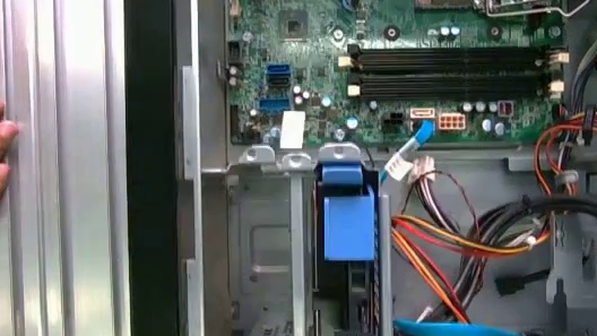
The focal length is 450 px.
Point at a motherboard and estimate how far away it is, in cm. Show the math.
Location: (363, 29)
Edges: (227, 24), (562, 24)
Size in the image = 562 - 227 = 335 px
Physical size: about 24.4 cm
Distance from the camera = focal length * physical size / size in the image = 450 * 24.4 / 335 = 32.8 cm
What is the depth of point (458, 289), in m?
0.272
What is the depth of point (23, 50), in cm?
34.6
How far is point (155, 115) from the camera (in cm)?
17.0
